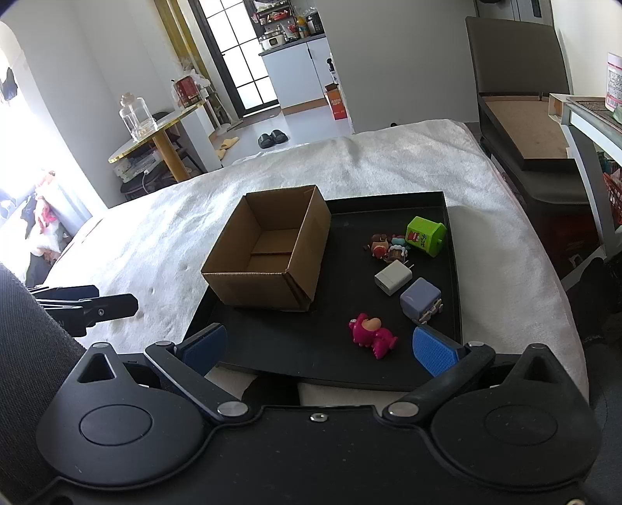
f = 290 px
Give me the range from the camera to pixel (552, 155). 482 millimeters
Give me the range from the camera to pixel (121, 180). 1533 millimeters
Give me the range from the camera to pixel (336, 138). 806 millimeters
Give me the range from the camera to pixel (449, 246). 391 millimeters
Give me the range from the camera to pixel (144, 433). 42 millimeters
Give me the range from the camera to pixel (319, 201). 456 millimeters
